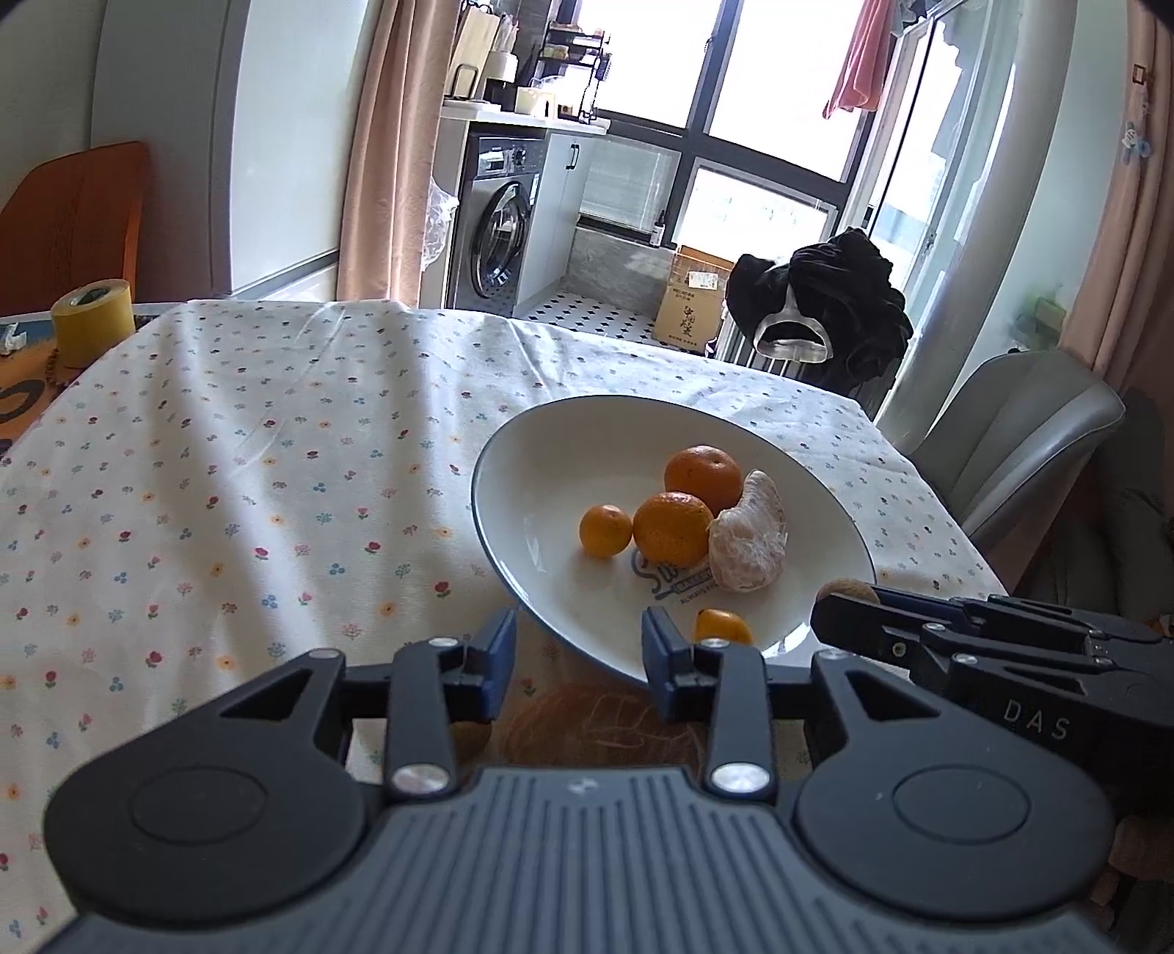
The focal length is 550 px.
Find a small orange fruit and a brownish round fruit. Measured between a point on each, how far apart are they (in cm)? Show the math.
Small orange fruit: at (670, 525), depth ~ 25.1 cm
Brownish round fruit: at (605, 528), depth ~ 25.8 cm
Gap in the image plane ~ 3.0 cm
Depth gap = 25.8 - 25.1 = 0.7 cm
Total distance = sqrt(gap in the image plane**2 + depth gap**2) = sqrt(3.0**2 + 0.7**2) = 3.1 cm
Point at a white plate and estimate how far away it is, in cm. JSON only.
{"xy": [572, 455], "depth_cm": 30.0}
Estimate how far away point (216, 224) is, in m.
0.69
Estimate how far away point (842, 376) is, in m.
1.11
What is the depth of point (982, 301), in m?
0.96
